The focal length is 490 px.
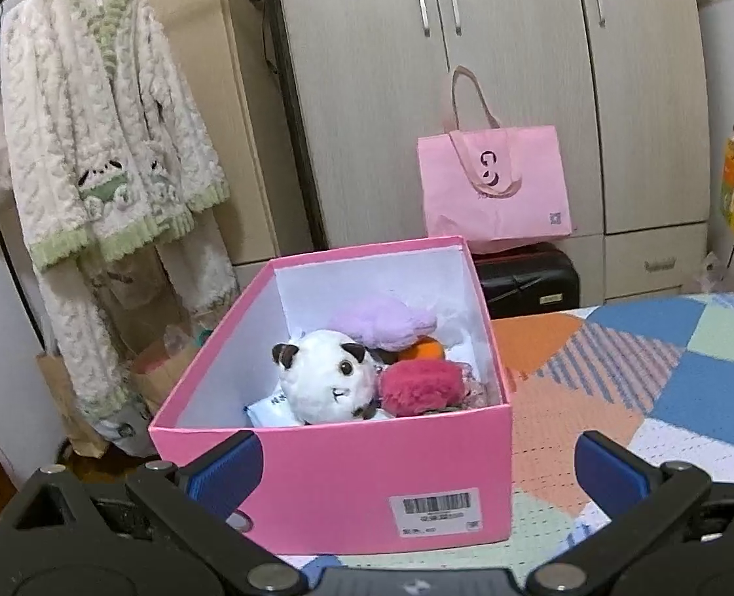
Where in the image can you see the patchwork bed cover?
(702, 375)

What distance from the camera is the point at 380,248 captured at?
0.495 meters

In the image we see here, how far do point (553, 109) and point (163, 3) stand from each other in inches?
42.01

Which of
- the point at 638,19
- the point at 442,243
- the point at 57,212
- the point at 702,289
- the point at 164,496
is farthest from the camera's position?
the point at 702,289

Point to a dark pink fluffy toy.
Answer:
(418, 386)

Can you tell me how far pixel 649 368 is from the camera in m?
0.394

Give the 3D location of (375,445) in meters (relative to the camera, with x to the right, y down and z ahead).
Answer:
(0.004, 0.073, 0.237)

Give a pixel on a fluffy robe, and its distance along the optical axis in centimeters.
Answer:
(93, 133), 83.4 centimeters

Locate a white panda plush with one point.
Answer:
[326, 386]

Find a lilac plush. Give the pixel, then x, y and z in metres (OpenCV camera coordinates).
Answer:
(382, 319), at (0.012, 0.018, 0.407)

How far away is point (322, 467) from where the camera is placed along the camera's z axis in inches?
9.74

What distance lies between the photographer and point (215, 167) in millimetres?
1131

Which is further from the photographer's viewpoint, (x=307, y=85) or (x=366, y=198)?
(x=366, y=198)

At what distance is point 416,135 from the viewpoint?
3.585ft

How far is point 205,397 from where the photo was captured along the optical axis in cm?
33.0

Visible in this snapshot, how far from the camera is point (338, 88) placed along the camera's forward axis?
106.2cm

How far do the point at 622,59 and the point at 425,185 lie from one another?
603mm

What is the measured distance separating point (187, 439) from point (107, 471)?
1455 mm

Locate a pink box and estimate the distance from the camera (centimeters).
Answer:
[342,461], 24.4 centimeters

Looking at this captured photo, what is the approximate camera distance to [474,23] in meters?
0.981

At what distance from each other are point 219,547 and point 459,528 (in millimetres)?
233

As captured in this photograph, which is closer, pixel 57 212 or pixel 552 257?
pixel 57 212

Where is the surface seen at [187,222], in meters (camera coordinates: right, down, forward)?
(-0.439, -0.186, 1.129)
